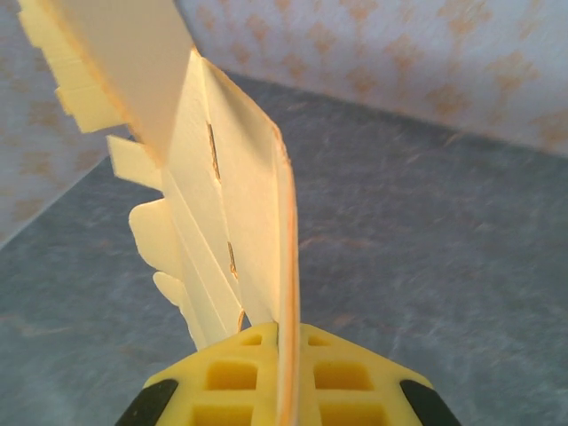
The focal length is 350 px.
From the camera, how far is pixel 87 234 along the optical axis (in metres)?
0.55

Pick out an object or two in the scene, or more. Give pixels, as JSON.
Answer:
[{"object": "sheet", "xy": [240, 204]}]

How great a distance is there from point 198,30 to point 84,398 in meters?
0.70

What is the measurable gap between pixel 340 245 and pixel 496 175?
23.0cm

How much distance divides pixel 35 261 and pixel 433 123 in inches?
26.09

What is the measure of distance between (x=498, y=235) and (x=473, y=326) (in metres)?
0.12

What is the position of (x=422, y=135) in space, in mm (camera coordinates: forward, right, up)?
(529, 205, 114)

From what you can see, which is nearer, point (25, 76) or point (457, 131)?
point (457, 131)

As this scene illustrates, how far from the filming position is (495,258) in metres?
0.40

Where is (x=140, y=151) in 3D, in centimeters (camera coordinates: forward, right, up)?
(24.8, -10.6, 4.2)

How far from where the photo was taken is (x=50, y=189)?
68.1cm

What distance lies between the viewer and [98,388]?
0.40 metres

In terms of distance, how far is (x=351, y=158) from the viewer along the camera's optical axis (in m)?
0.53

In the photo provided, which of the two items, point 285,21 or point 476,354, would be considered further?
point 285,21

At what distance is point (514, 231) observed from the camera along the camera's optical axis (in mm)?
409

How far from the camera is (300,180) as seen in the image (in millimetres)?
526

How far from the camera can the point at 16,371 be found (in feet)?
1.44

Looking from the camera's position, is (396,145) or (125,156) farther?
(396,145)
